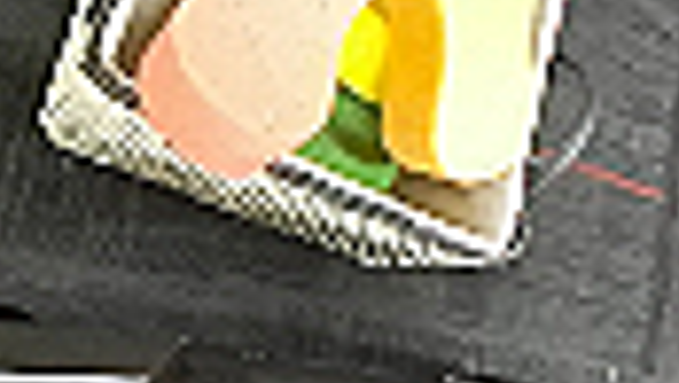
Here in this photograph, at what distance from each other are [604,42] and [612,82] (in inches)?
2.04

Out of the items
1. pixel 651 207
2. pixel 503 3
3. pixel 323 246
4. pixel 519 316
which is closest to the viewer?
pixel 503 3

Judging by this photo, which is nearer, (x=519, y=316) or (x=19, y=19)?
(x=19, y=19)

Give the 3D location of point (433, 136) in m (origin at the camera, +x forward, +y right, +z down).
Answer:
(0.577, 0.073, -0.042)

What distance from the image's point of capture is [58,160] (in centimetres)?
59.2

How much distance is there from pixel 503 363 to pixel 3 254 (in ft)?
1.889

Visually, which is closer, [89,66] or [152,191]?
[89,66]

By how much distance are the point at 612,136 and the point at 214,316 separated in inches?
23.75

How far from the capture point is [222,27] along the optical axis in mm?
430

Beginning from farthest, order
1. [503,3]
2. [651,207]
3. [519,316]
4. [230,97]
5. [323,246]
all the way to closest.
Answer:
1. [651,207]
2. [519,316]
3. [323,246]
4. [503,3]
5. [230,97]

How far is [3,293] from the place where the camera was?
1.823ft

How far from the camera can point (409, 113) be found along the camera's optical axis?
591 millimetres

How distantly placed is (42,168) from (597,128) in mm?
700

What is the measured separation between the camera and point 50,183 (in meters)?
0.586

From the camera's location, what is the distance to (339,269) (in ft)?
2.421

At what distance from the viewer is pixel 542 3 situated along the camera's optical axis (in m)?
0.682

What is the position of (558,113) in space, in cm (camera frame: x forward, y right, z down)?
(93.3, 27.1, -9.5)

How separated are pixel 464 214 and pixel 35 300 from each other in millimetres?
387

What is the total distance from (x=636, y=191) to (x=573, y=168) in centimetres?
12.0

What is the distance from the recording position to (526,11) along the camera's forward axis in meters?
0.602

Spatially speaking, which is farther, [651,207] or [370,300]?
[651,207]

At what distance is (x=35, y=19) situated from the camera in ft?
1.945

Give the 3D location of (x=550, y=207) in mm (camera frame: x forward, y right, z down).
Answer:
(910, 259, 22)
